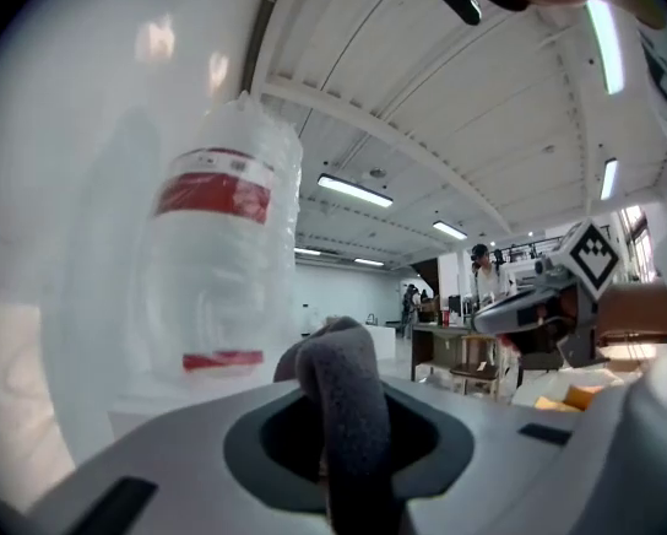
Out of the spot at pixel 471,367 and the spot at pixel 449,336, which is closer in?
spot at pixel 471,367
Out of the spot at pixel 206,158 and the spot at pixel 299,222, which is closer in?
spot at pixel 206,158
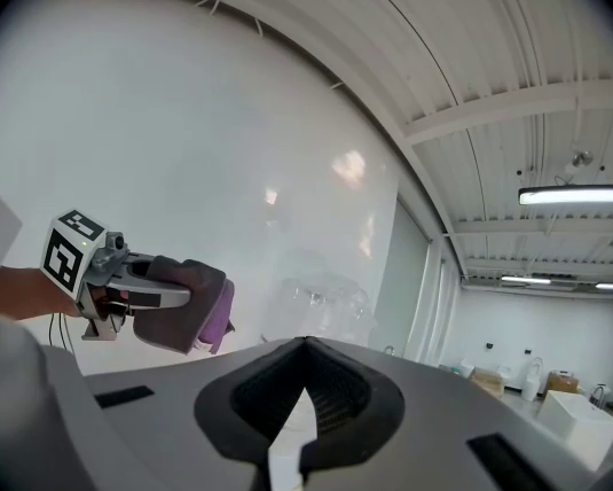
Out of the cloth near 195,310 and the spot at pixel 438,164, which is closer in?
cloth near 195,310
Out of the spot at pixel 386,129 and the spot at pixel 173,308, which is closer in?
spot at pixel 173,308
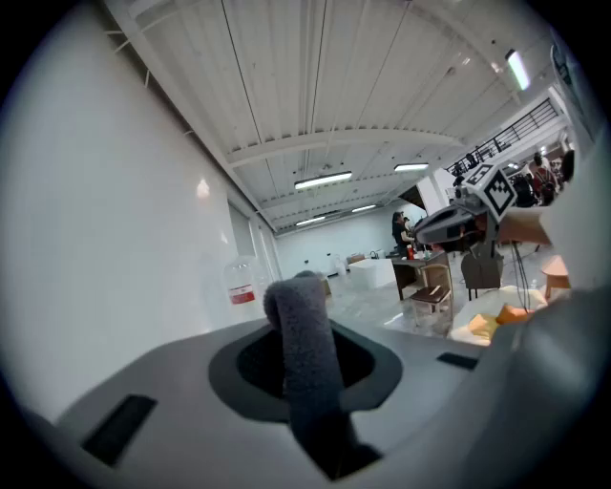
Out of the bottle near 240,284 and the spot at pixel 181,160, which is closer in?
bottle near 240,284
Out of the spot at pixel 401,322 and the spot at pixel 362,308, which is closer in?
spot at pixel 401,322
